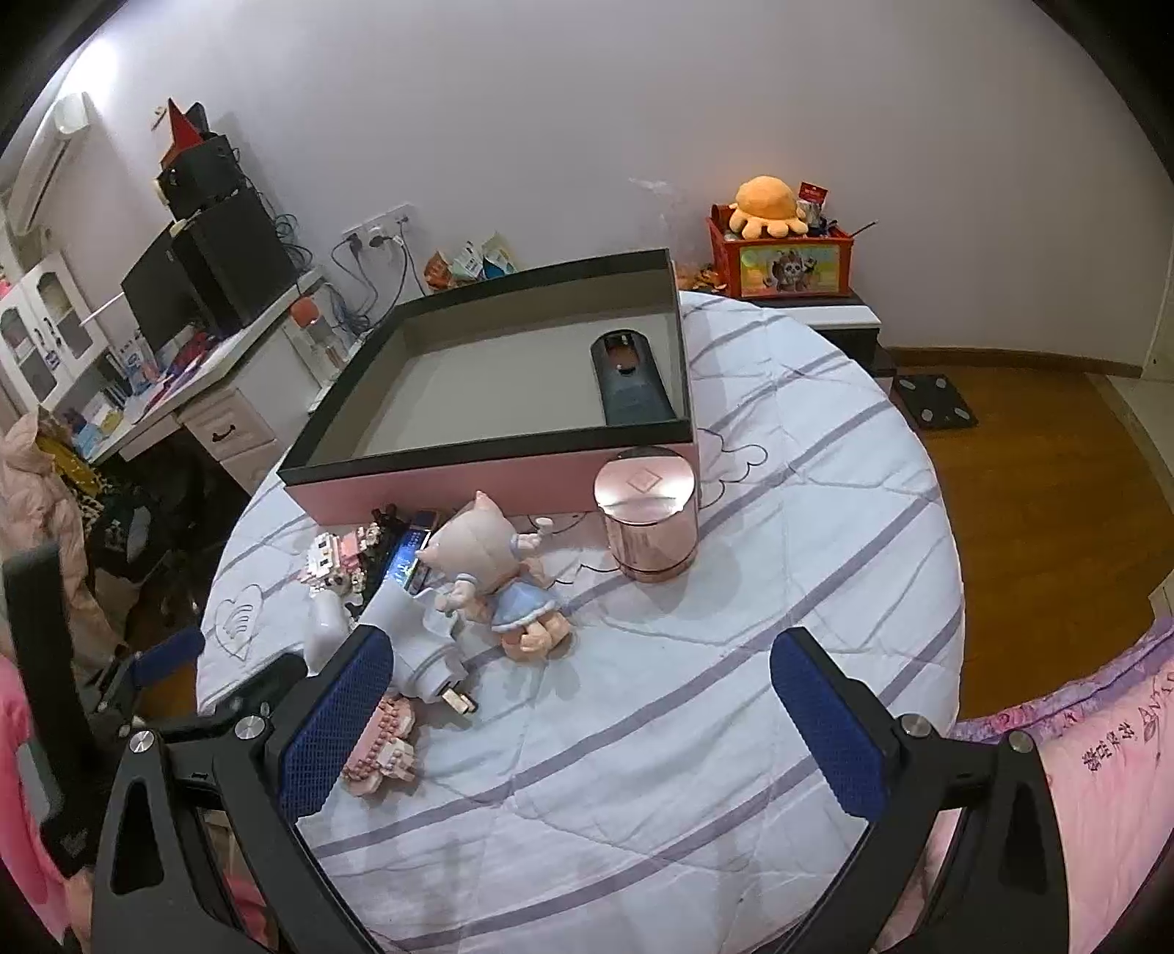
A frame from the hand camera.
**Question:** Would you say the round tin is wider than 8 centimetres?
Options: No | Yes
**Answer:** No

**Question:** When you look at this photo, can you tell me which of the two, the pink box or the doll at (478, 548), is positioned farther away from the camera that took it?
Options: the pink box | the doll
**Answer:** the pink box

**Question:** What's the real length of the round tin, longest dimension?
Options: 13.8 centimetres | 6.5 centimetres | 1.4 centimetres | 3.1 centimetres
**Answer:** 6.5 centimetres

